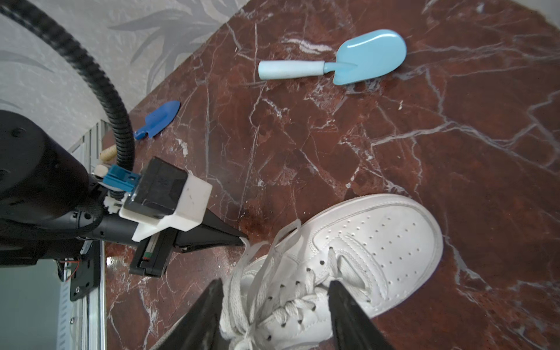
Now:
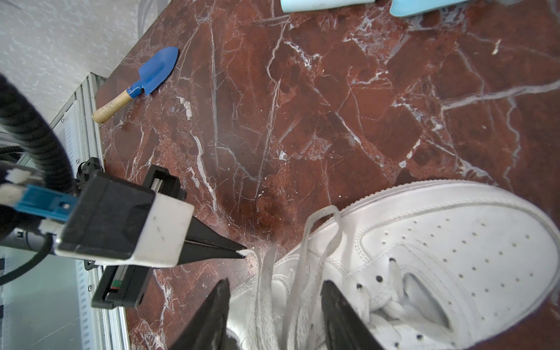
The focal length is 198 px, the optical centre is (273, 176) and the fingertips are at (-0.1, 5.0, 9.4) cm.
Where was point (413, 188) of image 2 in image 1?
[351, 200]
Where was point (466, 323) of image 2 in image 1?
[377, 285]
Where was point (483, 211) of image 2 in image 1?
[388, 210]
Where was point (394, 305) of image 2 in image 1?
[330, 279]
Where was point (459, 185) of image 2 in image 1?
[379, 196]
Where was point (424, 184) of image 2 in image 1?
[359, 197]
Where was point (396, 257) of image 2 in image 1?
[333, 246]
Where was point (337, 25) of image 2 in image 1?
[299, 88]
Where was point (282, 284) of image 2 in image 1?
[252, 275]
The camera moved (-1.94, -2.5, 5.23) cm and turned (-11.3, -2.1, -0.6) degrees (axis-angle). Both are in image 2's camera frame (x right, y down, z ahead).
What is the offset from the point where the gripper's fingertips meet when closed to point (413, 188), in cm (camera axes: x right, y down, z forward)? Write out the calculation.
Match in image 1: (351, 200)
Lens distortion: small
With the camera's turn undone = (351, 200) rotated by (11.3, 2.1, 0.6) degrees = (359, 162)
Disparity in x = 359 − 413 = -54 px
Pixels from centre = 359 − 273 = 86 px
Depth = (focal length × move right − pixels from centre × move ahead) / disparity = (198 × (-1.94) − 86 × 5.23) / (-54) = (-384.12 − 449.78) / (-54) = -833.9 / (-54) = 15.4 cm
Right of the camera = (x − centre x) × depth / focal length = (413 − 273) × 15.4 / 198 = 10.9 cm
Down from the camera = (y − centre y) × depth / focal length = (188 − 176) × 15.4 / 198 = 0.9 cm
Offset = (right, down, depth) − fingertips = (10.9, 0.9, 15.4) − (-0.1, 5.0, 9.4) = (11.0, -4.1, 6.0) cm
Would closing now pinch that exact spot? no
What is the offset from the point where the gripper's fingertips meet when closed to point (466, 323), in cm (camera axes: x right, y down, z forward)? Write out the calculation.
Match in image 1: (377, 285)
Lens distortion: small
With the camera's turn undone = (377, 285) rotated by (11.3, 2.1, 0.6) degrees = (376, 241)
Disparity in x = 376 − 466 = -90 px
Pixels from centre = 376 − 273 = 103 px
Depth = (focal length × move right − pixels from centre × move ahead) / disparity = (198 × (-1.94) − 103 × 5.23) / (-90) = (-384.12 − 538.69) / (-90) = -922.81 / (-90) = 10.3 cm
Right of the camera ≈ 10.2 cm
Down from the camera ≈ 7.2 cm
Offset = (right, down, depth) − fingertips = (10.2, 7.2, 10.3) − (-0.1, 5.0, 9.4) = (10.3, 2.2, 0.9) cm
Would closing now pinch that exact spot? no
